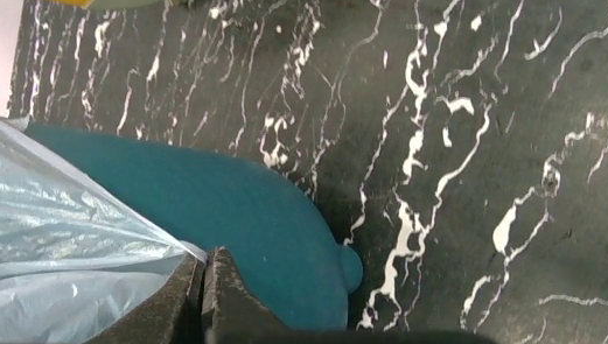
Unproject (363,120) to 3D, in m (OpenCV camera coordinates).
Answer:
(0.039, -0.035, 0.361)

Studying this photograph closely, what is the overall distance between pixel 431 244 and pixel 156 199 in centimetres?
17.6

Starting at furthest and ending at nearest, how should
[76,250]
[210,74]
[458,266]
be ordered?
[210,74] → [458,266] → [76,250]

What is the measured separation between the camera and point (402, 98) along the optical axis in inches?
13.54

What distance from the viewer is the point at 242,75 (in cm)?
43.6

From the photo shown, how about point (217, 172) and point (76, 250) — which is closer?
point (76, 250)

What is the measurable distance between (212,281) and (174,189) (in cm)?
15.1

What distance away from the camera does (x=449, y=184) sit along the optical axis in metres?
0.32

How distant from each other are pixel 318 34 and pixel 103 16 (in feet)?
1.07

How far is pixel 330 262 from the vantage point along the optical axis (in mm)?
316

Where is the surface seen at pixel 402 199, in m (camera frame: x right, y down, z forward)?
(0.062, 0.019, 0.340)

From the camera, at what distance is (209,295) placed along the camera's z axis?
102 millimetres

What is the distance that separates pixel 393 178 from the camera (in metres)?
0.34

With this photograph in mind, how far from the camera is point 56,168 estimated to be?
0.580 feet

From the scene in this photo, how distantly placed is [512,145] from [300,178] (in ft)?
0.49

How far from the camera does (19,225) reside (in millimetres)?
161

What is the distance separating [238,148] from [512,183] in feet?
0.72

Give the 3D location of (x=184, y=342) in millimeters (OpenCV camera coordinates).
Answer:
(-19, 27, 77)

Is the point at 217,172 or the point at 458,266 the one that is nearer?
the point at 217,172

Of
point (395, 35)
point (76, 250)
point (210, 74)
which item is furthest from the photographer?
point (210, 74)

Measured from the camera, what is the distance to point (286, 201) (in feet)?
1.03

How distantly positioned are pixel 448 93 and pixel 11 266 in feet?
0.86

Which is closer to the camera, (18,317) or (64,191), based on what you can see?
(18,317)
